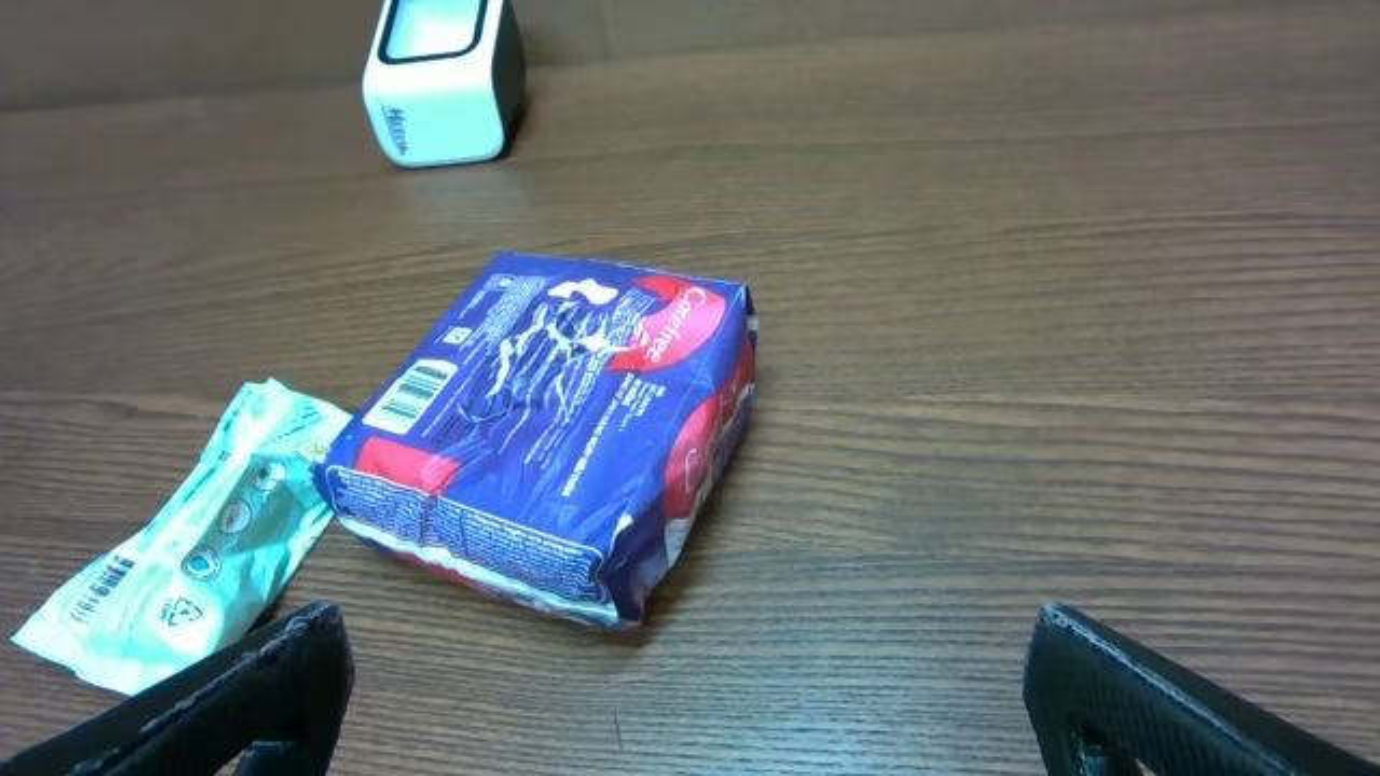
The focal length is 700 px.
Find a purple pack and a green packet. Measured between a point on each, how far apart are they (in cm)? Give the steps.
Purple pack: at (525, 464), depth ≈ 21.6 cm
Green packet: at (169, 596), depth ≈ 23.5 cm
Difference in the image plane ≈ 13.4 cm
Depth difference = 23.5 - 21.6 = 1.9 cm
Total distance = √(difference in the image plane² + depth difference²) = √(13.4² + 1.9²) = 13.5 cm
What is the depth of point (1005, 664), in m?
0.212
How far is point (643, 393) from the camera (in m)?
0.230
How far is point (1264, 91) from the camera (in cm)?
41.3
